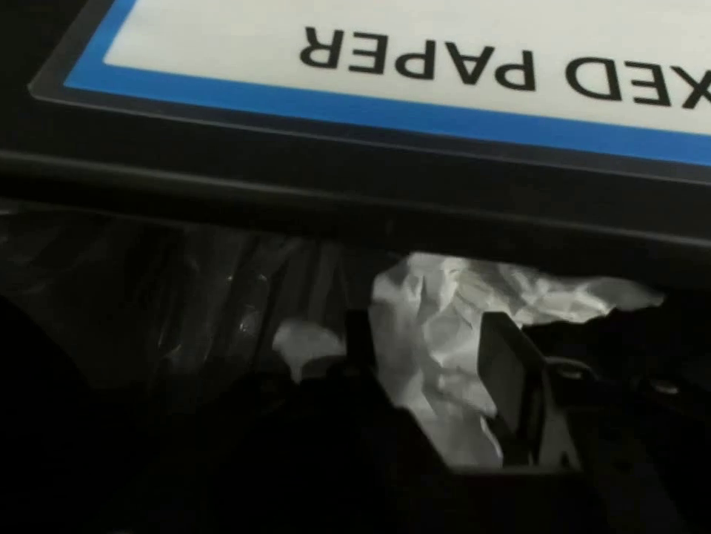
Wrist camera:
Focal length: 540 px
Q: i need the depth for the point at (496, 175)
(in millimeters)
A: 138 millimeters
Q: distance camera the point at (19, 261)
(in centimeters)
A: 22.5 centimeters
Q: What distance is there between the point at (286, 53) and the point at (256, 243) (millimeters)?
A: 350 millimeters
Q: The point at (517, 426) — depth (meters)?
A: 0.140 meters
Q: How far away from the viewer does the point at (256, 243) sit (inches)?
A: 19.5 inches
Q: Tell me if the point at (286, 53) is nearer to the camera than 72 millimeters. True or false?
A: false
